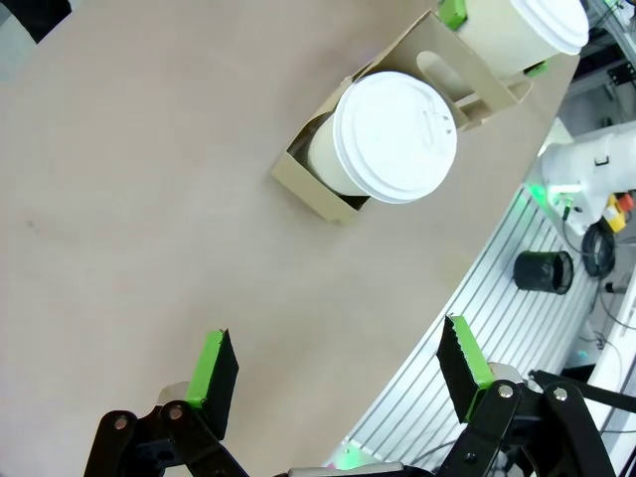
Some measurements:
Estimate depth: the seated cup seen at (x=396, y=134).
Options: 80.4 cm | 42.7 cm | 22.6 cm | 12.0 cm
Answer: 22.6 cm
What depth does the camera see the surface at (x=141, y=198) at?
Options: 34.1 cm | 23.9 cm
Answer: 34.1 cm
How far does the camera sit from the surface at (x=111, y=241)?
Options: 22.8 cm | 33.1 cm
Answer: 33.1 cm
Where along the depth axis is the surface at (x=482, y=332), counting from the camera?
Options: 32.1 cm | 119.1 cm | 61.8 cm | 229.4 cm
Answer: 61.8 cm
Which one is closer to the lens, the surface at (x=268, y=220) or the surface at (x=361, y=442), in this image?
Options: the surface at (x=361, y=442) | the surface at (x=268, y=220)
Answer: the surface at (x=268, y=220)
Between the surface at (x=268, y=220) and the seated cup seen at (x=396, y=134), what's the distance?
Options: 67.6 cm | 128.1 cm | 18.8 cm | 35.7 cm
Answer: 18.8 cm
